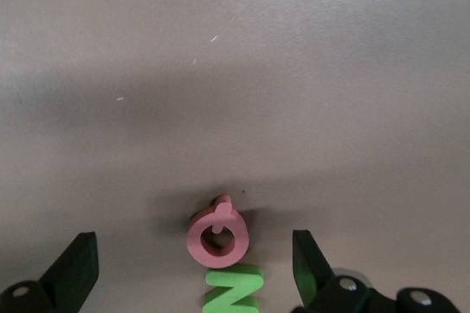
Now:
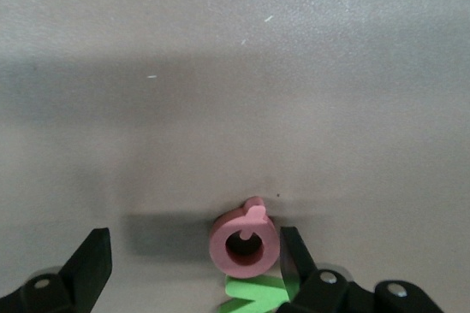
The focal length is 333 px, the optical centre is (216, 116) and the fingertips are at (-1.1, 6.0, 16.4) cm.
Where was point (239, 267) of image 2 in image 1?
[215, 258]
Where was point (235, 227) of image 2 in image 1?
[206, 222]
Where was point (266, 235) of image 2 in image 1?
[236, 228]
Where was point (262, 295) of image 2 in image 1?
[239, 282]
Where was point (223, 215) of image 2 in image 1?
[197, 213]
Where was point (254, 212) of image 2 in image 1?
[222, 208]
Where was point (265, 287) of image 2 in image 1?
[241, 275]
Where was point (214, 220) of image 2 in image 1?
[190, 218]
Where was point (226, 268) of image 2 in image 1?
[204, 260]
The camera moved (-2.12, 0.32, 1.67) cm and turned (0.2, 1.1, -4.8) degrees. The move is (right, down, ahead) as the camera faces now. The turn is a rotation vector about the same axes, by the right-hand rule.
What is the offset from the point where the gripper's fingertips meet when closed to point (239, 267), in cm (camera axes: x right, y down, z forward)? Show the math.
Same point in image 1: (215, 258)
Lens distortion: small
Without the rotation = (215, 258) rotated by (-0.2, -1.1, 4.8) degrees = (197, 259)
Shift in x = 197 − 239 = -42 px
Pixels from centre = 197 − 216 = -19 px
Depth = (focal length × move right − pixels from centre × move ahead) ÷ shift = (333 × (-2.12) − (-19) × 1.67) ÷ (-42) = (-705.96 − (-31.73)) ÷ (-42) = -674.23 ÷ (-42) = 16.1 cm
Right of the camera = (x − centre x) × depth ÷ focal length = (239 − 216) × 16.1 ÷ 333 = 1.1 cm
Down from the camera = (y − centre y) × depth ÷ focal length = (267 − 116) × 16.1 ÷ 333 = 7.3 cm
From the fingertips = (right, down, depth) − fingertips = (1.1, 7.3, 16.1) − (-1.1, 6.0, 16.4) = (2.2, 1.3, -0.3) cm
Between the fingers? maybe
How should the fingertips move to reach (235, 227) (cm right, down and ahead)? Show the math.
Same point in image 1: (206, 222)
Lens distortion: small
Without the rotation = (206, 222) rotated by (-0.2, -1.1, 4.8) degrees = (191, 222)
Shift in x = 191 − 235 = -44 px
Pixels from centre = 191 − 216 = -25 px
Depth = (focal length × move right − pixels from centre × move ahead) ÷ shift = (333 × (-2.12) − (-25) × 1.67) ÷ (-44) = (-705.96 − (-41.75)) ÷ (-44) = -664.21 ÷ (-44) = 15.1 cm
Right of the camera = (x − centre x) × depth ÷ focal length = (235 − 216) × 15.1 ÷ 333 = 0.9 cm
Down from the camera = (y − centre y) × depth ÷ focal length = (227 − 116) × 15.1 ÷ 333 = 5.0 cm
From the fingertips = (right, down, depth) − fingertips = (0.9, 5.0, 15.1) − (-1.1, 6.0, 16.4) = (2.0, -1.0, -1.3) cm
Between the fingers? maybe
